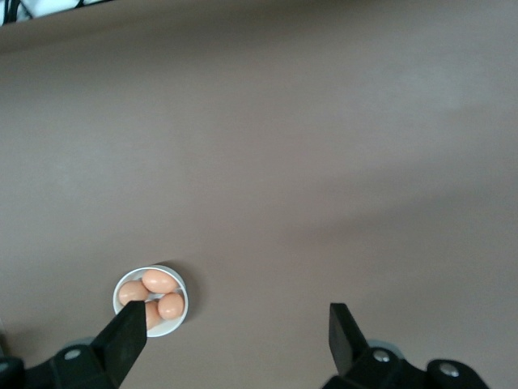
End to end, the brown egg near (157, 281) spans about 2.3 inches.
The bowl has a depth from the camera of 20.6 inches.
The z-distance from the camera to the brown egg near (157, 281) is 19.8 inches.
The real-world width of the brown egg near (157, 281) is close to 1.4 inches.
